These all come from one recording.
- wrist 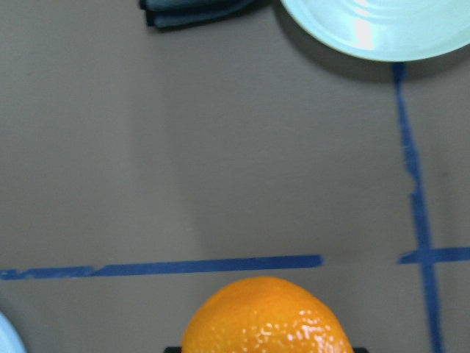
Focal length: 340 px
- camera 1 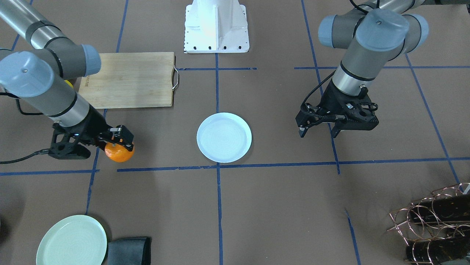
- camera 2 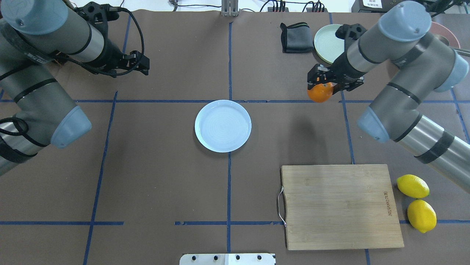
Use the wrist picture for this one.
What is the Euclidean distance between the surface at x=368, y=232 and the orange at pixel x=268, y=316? about 140 millimeters
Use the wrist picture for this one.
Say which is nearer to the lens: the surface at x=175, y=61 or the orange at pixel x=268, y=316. the orange at pixel x=268, y=316
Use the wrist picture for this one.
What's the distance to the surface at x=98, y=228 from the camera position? about 309 millimeters
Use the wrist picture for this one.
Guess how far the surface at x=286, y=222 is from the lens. about 273 millimeters
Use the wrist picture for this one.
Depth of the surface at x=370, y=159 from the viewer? about 262 millimeters
